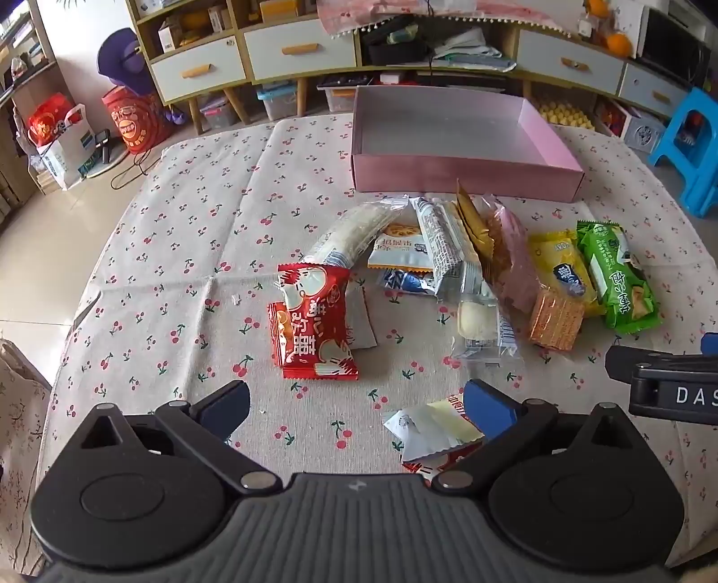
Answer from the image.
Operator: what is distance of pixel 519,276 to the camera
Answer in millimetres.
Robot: I'd say 218 mm.
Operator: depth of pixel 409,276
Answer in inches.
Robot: Around 9.7 in.
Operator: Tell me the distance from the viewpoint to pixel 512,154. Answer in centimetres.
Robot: About 36.2 cm.
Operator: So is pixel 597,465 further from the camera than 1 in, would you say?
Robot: Yes.
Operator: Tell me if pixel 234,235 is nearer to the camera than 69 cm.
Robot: Yes.
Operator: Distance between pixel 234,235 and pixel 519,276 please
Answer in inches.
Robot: roughly 10.3 in
